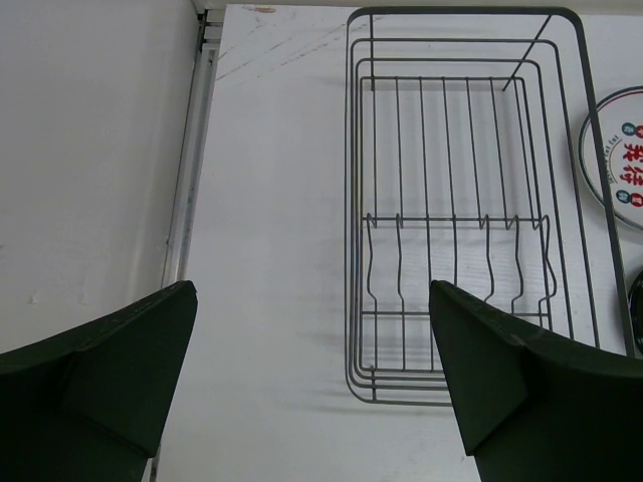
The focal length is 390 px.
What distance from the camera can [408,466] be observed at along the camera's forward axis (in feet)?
1.357

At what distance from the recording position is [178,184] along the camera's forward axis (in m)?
0.511

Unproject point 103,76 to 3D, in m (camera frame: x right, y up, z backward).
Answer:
(-0.223, 0.172, -0.393)

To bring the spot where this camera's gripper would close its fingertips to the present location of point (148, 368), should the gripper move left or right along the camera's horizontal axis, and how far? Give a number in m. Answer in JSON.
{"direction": "left", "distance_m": 0.045}

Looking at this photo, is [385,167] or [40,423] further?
[385,167]

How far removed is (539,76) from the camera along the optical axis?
520 millimetres

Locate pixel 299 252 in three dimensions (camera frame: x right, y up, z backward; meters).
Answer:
(-0.029, -0.007, -0.472)

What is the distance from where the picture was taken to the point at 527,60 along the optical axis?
1.642 feet

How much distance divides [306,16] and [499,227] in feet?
1.293

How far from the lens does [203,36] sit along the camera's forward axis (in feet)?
1.873

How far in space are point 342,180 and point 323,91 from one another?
0.425ft

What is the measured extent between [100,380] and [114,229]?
356mm

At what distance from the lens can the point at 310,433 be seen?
0.424 m

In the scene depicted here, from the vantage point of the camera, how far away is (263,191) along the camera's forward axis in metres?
0.492

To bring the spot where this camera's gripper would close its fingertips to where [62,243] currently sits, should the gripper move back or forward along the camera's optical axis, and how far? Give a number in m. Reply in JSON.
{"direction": "forward", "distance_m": 0.191}

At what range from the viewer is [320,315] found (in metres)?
0.454

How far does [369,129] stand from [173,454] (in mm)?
445

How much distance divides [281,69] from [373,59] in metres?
0.124

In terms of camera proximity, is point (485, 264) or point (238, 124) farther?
point (238, 124)

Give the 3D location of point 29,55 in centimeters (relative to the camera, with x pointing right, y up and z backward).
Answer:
(-24.6, 15.9, -32.4)

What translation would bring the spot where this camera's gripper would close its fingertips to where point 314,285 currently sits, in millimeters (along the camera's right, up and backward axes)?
(-5, -30, -313)

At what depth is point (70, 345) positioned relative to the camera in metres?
0.086

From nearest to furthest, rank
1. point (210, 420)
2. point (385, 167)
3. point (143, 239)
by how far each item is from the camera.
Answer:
point (210, 420) → point (143, 239) → point (385, 167)

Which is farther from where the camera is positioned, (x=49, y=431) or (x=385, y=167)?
(x=385, y=167)

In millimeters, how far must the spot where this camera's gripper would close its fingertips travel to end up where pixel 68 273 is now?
292

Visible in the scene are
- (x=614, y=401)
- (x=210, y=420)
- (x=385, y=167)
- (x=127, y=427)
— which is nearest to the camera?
(x=614, y=401)

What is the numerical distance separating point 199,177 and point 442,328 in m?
0.437
